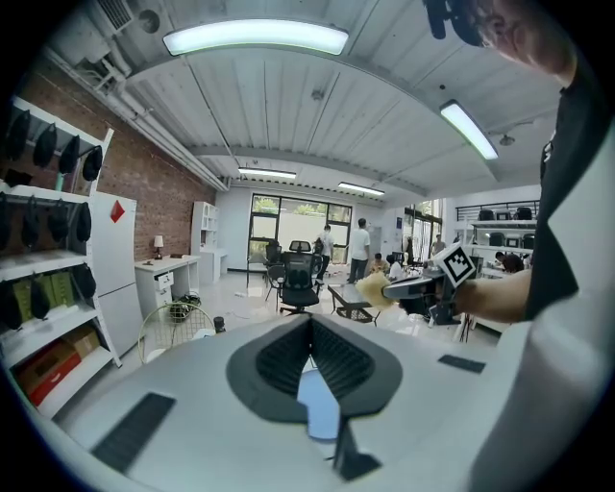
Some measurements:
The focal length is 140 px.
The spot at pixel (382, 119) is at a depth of 1.44 m.
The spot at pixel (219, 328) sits 0.40 m from the camera.
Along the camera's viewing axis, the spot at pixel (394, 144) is 1.90 m out.
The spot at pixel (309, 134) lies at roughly 1.99 m from the camera.
